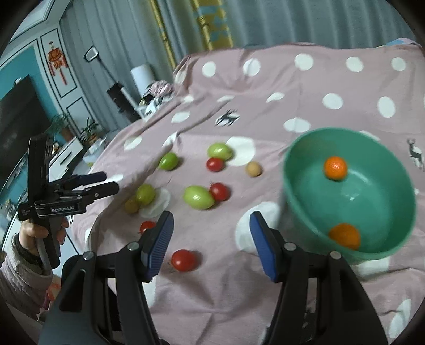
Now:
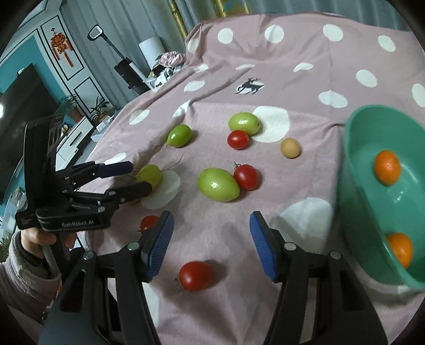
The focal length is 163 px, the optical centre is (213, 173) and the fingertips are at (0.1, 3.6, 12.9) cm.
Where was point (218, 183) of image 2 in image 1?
[198, 196]
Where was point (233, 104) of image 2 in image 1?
[211, 136]
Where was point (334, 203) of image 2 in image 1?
[282, 204]
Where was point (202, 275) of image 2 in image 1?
[188, 260]
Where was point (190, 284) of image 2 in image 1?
[179, 265]
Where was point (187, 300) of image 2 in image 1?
[177, 277]
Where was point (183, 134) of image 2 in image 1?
[172, 160]
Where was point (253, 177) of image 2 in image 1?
[224, 191]
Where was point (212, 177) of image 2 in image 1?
[194, 192]
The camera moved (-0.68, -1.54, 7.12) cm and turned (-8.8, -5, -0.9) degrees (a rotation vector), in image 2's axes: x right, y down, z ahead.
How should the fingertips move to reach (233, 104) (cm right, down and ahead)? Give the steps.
Same point in image 1: (211, 136)
Lens distortion: small
Corrected for the turn = (211, 136) rotated by (8.8, 5, 0.9) degrees = (226, 108)
Shift in x = 226 - 233 = -7 px, too small to triangulate
Estimated depth ≈ 26.8 cm
Right of the camera ≈ 3.4 cm
Down from the camera ≈ -12.1 cm
From the fingertips = (right, down, depth) - fingertips = (3.4, -12.1, 26.8) - (0.1, 3.6, 12.9) = (3.3, -15.7, 13.9) cm
Would the fingertips close on that exact spot? no
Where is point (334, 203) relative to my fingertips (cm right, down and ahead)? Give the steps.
Same point in image 1: (282, 204)
Lens distortion: too large to triangulate
Estimated depth ≈ 11.6 cm
Right of the camera ≈ 10.9 cm
Down from the camera ≈ 2.7 cm
From the fingertips = (right, down, depth) - fingertips = (10.9, 2.7, 11.6) - (0.1, 3.6, 12.9) = (10.8, -0.9, -1.3) cm
Would the fingertips close on that exact spot? no
